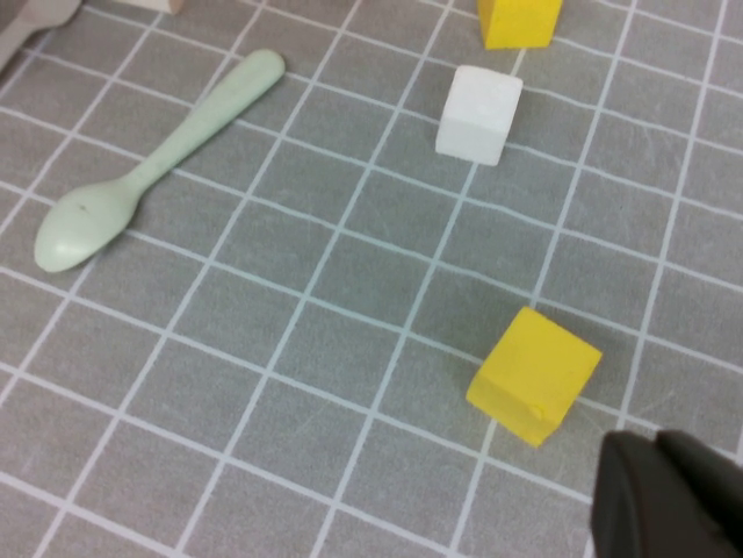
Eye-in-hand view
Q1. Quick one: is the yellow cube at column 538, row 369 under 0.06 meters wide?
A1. yes

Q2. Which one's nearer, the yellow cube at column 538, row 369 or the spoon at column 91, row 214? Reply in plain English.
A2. Checking the yellow cube at column 538, row 369 against the spoon at column 91, row 214, the one with less depth is the yellow cube.

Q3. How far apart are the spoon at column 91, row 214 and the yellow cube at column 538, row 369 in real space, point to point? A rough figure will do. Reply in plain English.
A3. From the spoon at column 91, row 214 to the yellow cube at column 538, row 369 it is 0.20 meters.

